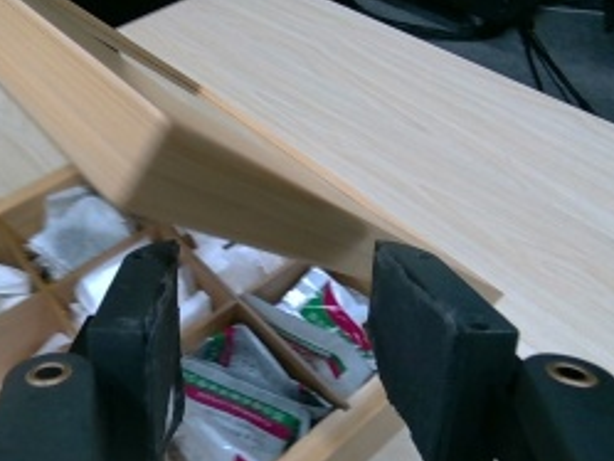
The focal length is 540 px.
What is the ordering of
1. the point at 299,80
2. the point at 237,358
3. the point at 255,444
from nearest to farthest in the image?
the point at 255,444, the point at 237,358, the point at 299,80

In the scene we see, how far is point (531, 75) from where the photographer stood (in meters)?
1.650

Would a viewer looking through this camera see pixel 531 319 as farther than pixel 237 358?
Yes

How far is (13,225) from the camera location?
294 mm

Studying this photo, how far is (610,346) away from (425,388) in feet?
0.996

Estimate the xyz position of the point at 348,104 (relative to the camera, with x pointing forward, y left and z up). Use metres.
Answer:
(0.487, -0.035, 0.111)

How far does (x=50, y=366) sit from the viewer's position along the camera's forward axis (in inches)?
2.54

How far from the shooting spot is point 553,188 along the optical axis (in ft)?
1.391

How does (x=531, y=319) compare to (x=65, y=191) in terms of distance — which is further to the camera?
(x=531, y=319)

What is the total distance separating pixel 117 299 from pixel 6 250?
0.269 m

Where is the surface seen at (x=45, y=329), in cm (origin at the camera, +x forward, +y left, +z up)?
(26.4, 13.7, -5.2)

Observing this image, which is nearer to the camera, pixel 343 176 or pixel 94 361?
pixel 94 361

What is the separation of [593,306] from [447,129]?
7.18 inches

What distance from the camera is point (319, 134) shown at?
1.502 feet

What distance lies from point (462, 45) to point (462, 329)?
6.031 feet

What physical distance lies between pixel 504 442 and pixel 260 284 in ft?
0.628

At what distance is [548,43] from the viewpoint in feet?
5.771

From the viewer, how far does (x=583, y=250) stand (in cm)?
38.5

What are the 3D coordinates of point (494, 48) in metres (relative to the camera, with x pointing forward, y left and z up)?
(1.749, -0.561, 0.557)

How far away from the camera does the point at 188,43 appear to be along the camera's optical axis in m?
0.553

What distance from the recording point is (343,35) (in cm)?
56.6

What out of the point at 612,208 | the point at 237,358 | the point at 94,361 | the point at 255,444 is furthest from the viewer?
the point at 612,208
